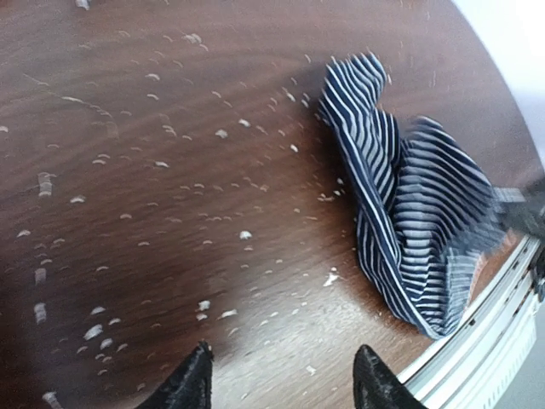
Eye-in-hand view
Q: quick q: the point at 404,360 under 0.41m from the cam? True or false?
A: true
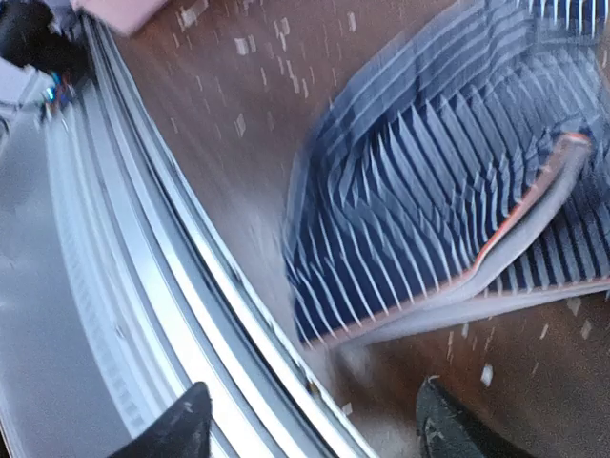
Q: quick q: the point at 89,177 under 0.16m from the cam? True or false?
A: false
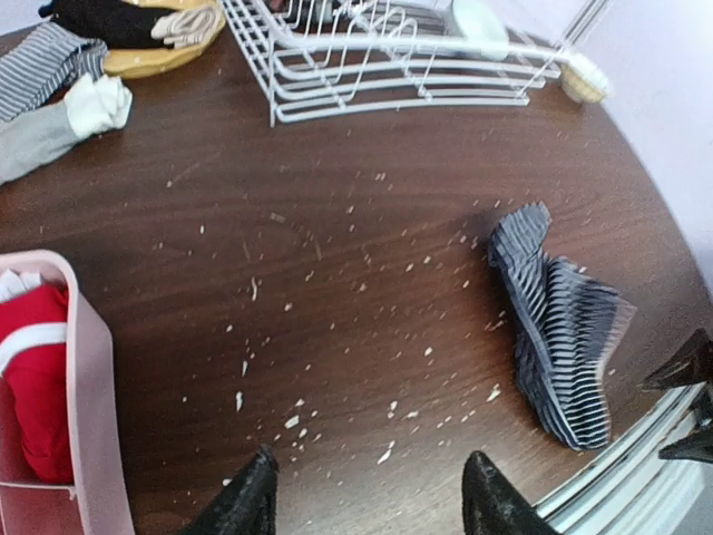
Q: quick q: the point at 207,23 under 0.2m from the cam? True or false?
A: false
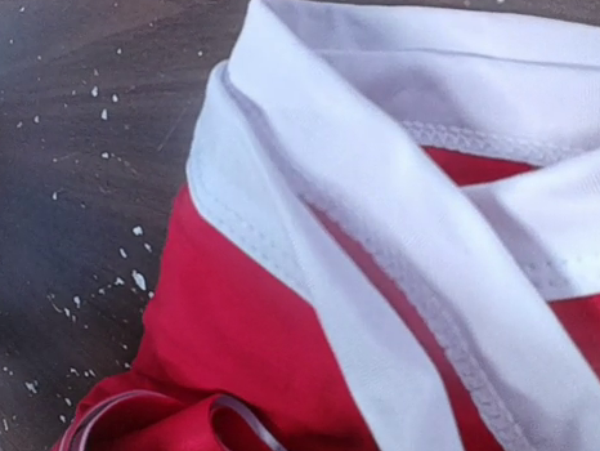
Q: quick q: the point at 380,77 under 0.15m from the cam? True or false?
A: true
